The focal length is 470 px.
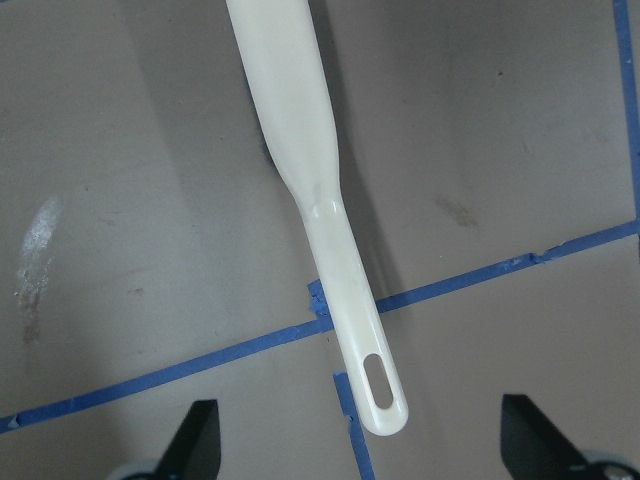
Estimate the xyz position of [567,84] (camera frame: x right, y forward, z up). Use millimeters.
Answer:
(164, 311, 104)

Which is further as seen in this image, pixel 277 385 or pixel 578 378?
pixel 578 378

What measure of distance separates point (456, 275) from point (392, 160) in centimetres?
9.3

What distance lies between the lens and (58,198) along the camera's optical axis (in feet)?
0.893

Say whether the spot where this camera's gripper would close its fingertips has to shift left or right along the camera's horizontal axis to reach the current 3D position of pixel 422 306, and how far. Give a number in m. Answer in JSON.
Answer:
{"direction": "right", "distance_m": 0.058}

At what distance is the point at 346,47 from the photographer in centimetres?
28.3

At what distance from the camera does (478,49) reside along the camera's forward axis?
296 mm

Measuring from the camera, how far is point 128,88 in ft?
0.877

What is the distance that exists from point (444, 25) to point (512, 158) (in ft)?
0.320

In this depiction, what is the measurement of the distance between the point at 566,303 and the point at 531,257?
0.048 metres

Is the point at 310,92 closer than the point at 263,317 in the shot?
Yes

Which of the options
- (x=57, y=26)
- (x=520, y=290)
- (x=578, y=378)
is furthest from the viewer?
(x=578, y=378)

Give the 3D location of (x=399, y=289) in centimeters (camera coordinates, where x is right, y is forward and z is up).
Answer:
(5.3, 31.9, -3.4)

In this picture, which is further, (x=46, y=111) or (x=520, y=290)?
(x=520, y=290)

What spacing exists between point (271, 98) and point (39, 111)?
140 millimetres

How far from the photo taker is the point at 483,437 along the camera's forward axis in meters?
0.353

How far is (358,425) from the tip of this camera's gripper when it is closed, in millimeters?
189

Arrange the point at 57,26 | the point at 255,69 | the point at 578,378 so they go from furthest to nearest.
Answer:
the point at 578,378 → the point at 57,26 → the point at 255,69

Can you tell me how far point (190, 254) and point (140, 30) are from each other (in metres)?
0.132

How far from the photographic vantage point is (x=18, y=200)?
0.882ft

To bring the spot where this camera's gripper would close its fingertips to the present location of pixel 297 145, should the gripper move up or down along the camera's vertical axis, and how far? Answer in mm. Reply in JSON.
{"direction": "up", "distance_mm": 105}

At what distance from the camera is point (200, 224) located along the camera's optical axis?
28.8 centimetres

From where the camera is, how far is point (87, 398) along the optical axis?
0.976 feet

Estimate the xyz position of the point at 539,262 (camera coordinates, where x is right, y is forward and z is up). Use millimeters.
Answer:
(155, 332, -16)

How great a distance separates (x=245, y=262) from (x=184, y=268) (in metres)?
0.038

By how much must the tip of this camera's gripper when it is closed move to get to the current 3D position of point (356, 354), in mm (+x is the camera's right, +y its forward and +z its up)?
(5, 67, 2)

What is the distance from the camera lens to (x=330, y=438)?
13.05 inches
